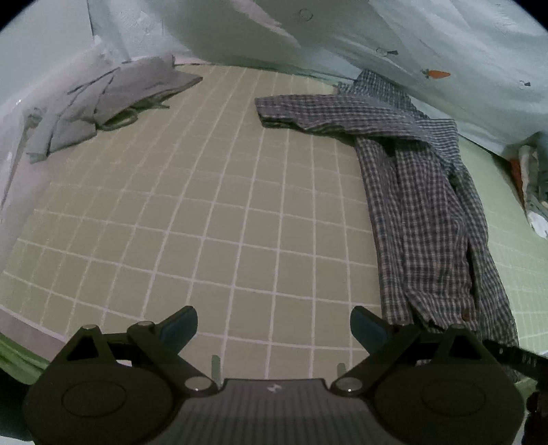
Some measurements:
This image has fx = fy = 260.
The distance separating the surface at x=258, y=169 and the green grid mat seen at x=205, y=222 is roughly 0.10 meters.
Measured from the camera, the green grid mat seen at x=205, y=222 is 0.26 meters away.
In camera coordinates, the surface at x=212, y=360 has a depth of 0.19 meters.
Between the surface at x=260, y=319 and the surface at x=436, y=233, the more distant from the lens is the surface at x=436, y=233.
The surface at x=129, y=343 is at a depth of 0.08 meters.
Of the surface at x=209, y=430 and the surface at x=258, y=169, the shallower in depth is the surface at x=209, y=430.
